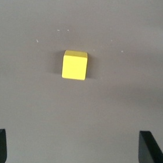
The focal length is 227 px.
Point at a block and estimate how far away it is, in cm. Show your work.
Position in the image: (75, 65)
Edges: (73, 78), (76, 51)
Size in pixels = √((76 - 73)² + (78 - 51)²) = 27 px
Physical size ≈ 6.2 cm
Depth = focal length · physical size / size in pixels = 227 · 6.2 / 27 = 52.1 cm
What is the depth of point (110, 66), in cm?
52.9
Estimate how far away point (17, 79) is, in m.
0.537
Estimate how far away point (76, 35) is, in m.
0.510
